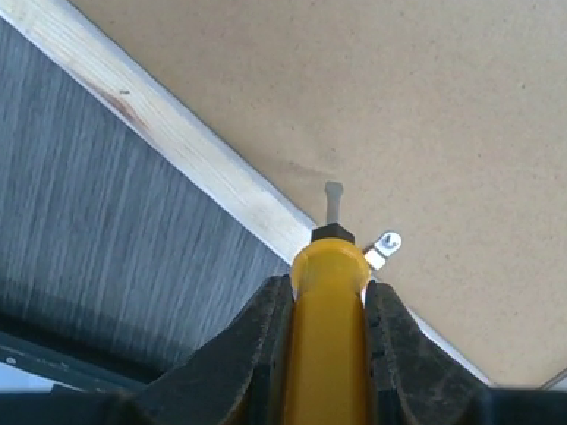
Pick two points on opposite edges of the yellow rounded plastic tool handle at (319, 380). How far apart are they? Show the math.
Physical size ≈ 1.1 cm
Edges: (286, 380), (367, 380)
Size in the image = 367 - 286 = 81 px
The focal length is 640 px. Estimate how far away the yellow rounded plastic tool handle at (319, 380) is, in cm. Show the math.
Distance = focal length · physical size / size in the image = 640 · 1.1 / 81 = 8.7 cm
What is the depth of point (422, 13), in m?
0.20
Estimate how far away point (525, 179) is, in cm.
22.9
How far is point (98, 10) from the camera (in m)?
0.20
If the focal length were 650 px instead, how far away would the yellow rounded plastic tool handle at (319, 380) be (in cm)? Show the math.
Distance = focal length · physical size / size in the image = 650 · 1.1 / 81 = 8.8 cm
